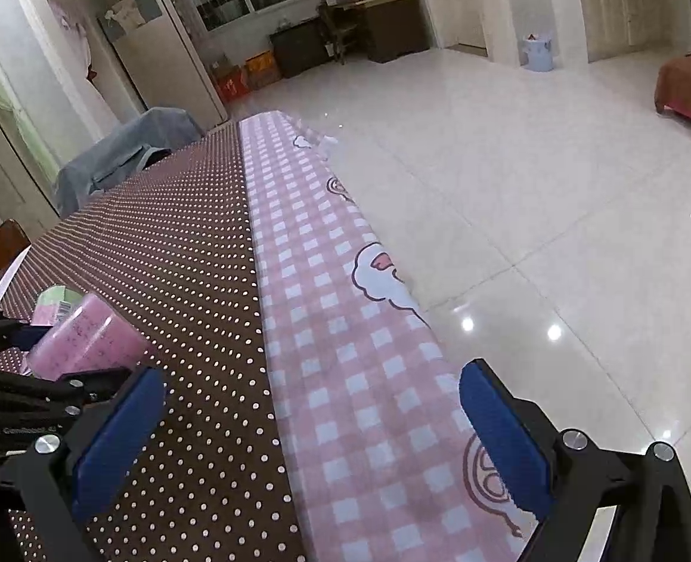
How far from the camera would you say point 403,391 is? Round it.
approximately 20 cm

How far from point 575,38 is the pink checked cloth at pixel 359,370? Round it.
approximately 323 cm

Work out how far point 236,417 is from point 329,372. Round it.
approximately 7 cm

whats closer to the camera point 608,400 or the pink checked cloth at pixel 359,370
the pink checked cloth at pixel 359,370

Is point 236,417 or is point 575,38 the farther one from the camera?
point 575,38

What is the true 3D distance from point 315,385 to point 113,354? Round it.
approximately 12 cm

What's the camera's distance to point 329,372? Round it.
approximately 22 cm

